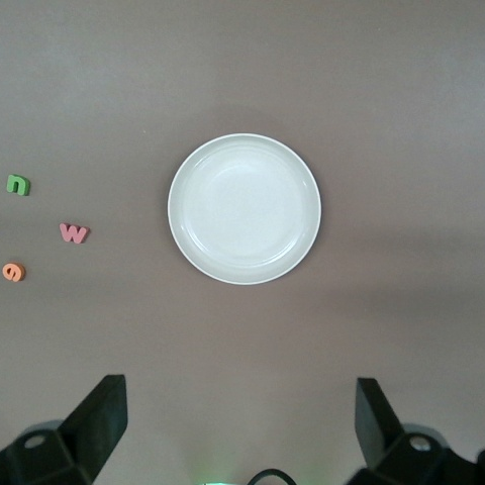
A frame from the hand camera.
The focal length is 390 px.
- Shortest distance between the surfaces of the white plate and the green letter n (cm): 18.9cm
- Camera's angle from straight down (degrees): 15°
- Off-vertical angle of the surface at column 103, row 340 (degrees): 90°
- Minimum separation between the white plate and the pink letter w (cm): 11.8cm
